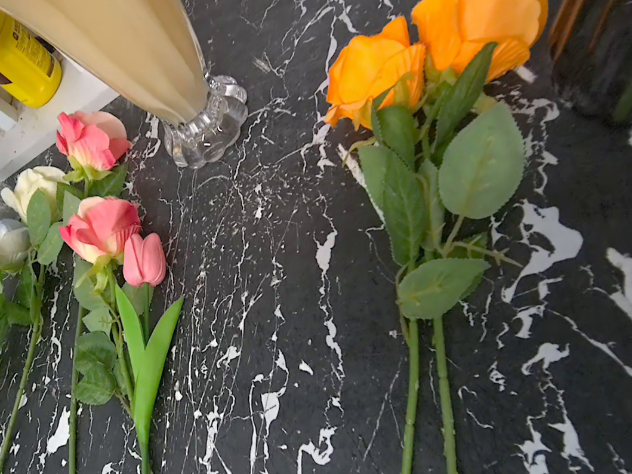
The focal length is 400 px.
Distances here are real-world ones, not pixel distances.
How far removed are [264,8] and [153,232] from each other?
0.246 meters

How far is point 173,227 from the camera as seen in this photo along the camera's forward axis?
36.6 centimetres

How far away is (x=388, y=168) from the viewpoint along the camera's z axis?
250 millimetres

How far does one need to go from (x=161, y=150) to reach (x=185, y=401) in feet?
0.820

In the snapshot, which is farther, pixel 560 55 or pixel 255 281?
pixel 255 281

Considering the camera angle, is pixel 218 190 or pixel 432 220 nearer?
pixel 432 220

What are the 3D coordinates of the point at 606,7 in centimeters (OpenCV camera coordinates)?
(12.4, -9.3, 22.9)

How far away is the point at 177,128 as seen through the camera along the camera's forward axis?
0.371m

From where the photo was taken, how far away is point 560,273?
25.4 cm

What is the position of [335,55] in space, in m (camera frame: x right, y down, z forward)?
(0.010, -0.142, 0.372)

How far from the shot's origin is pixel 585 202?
0.265 metres

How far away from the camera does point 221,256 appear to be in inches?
13.17

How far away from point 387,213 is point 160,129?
295 millimetres

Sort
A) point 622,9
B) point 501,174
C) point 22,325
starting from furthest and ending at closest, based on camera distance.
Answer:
1. point 22,325
2. point 501,174
3. point 622,9

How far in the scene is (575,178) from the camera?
27.2cm

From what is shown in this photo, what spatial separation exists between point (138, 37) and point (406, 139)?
0.189 m

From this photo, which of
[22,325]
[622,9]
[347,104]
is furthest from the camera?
[22,325]

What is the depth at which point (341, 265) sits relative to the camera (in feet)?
0.969

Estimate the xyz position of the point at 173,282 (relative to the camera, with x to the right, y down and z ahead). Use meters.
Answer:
(-0.129, 0.038, 0.341)

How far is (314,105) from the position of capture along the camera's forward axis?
0.361 metres

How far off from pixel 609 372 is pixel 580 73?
14.5 cm

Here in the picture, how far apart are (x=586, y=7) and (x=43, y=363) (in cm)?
48.2
